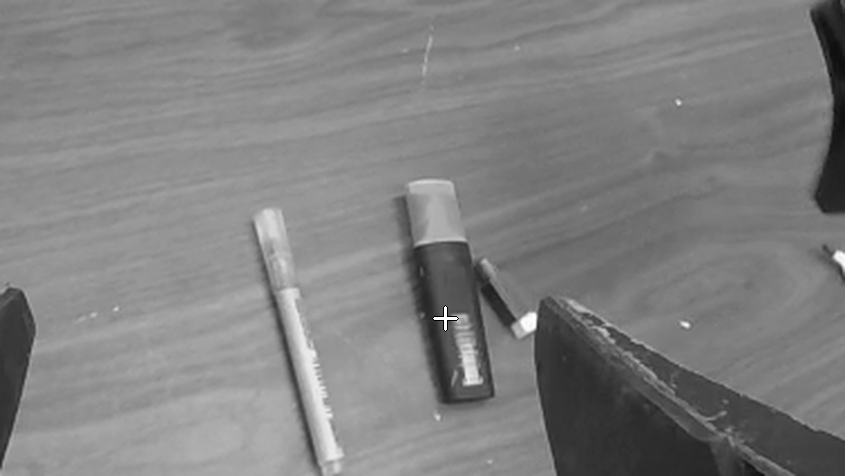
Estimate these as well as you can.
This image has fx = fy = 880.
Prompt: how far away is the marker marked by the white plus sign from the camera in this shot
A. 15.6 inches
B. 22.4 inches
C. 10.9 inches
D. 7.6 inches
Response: A. 15.6 inches

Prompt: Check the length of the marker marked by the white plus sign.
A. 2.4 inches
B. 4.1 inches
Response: B. 4.1 inches

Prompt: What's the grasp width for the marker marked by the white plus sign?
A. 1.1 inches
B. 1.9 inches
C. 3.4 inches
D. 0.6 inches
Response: A. 1.1 inches

